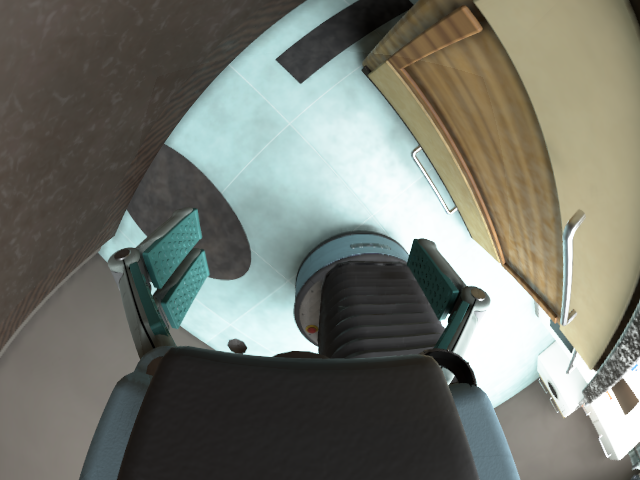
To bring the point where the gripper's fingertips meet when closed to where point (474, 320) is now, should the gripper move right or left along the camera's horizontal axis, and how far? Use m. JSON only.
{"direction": "right", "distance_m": 0.070}

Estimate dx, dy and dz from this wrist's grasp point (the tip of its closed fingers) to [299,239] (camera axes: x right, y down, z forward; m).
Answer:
(-0.074, -0.006, 0.826)

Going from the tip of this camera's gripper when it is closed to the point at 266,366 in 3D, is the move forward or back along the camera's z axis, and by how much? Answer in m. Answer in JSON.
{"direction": "back", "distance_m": 0.112}

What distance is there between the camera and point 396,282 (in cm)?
64.5

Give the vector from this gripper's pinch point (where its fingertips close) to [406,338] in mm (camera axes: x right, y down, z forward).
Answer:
(190, 204, 326)

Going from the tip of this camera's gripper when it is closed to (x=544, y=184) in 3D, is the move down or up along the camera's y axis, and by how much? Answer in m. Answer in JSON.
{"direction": "up", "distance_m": 0.099}

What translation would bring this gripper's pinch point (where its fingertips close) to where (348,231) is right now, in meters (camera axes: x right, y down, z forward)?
(0.115, -0.036, 0.774)

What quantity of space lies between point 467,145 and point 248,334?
1.29 metres

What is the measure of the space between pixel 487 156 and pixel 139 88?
2.618 ft

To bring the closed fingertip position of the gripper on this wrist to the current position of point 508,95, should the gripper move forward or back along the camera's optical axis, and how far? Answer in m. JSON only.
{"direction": "forward", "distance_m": 0.097}

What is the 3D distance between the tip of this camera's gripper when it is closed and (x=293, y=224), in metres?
0.80

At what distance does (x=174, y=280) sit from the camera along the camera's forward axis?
0.336ft

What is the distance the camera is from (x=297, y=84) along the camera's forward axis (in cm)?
69.1

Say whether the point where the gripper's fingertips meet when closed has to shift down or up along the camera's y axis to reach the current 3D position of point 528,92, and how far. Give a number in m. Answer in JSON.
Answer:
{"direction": "up", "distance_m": 0.182}

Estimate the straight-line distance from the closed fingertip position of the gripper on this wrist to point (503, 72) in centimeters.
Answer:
35.4

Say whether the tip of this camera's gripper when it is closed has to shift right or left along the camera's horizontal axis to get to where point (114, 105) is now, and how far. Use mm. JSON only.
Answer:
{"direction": "left", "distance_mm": 438}

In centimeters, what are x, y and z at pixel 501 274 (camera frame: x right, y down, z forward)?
(103.7, 19.7, 109.6)

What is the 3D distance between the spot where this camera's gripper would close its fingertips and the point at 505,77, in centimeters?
35.6

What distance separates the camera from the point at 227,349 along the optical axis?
128.8 cm

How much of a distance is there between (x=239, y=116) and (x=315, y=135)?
27.8cm
